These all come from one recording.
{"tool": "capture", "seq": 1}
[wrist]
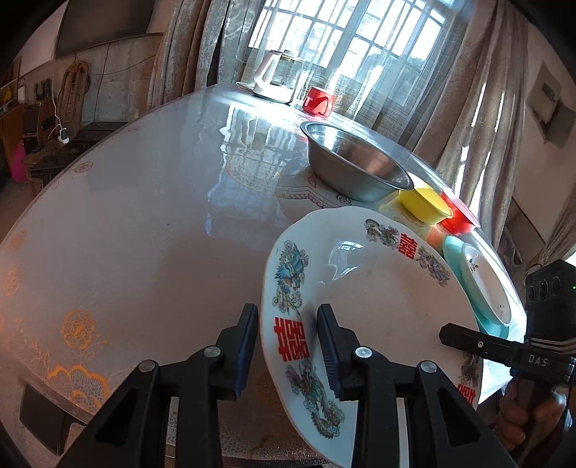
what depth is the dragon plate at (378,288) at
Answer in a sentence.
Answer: The range from the camera to the dragon plate at (378,288) is 16.8 centimeters.
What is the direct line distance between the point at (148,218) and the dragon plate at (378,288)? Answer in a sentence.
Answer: Measured in 3D, the distance from the point at (148,218) to the dragon plate at (378,288) is 19.7 centimeters.
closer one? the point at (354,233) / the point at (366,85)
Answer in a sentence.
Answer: Of the point at (354,233) and the point at (366,85), the lower depth value goes to the point at (354,233).
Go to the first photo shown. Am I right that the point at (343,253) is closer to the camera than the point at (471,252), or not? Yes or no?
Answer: Yes
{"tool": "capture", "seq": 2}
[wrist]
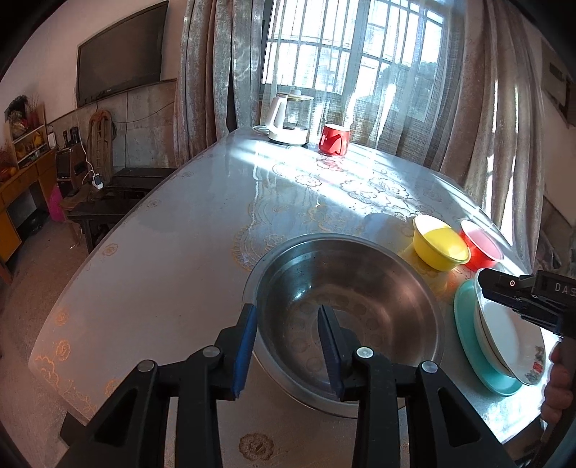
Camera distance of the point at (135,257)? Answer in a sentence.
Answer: The estimated depth of the point at (135,257) from the camera is 23.5 centimeters.
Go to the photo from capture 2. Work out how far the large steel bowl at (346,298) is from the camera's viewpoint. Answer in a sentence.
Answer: The depth of the large steel bowl at (346,298) is 22.4 centimeters.
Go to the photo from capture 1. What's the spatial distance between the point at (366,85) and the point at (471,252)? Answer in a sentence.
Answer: The 3D distance between the point at (366,85) and the point at (471,252) comes to 102.9 centimeters.
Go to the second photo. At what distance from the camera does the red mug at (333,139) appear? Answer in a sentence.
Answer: Seen from the camera, the red mug at (333,139) lies at a depth of 56.9 centimeters.
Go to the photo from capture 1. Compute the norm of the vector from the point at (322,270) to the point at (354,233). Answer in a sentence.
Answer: The real-world distance between the point at (322,270) and the point at (354,233) is approximately 4.7 centimeters.
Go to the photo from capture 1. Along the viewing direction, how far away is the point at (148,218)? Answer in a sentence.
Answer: Measured from the camera, the point at (148,218) is 15.3 centimeters away.
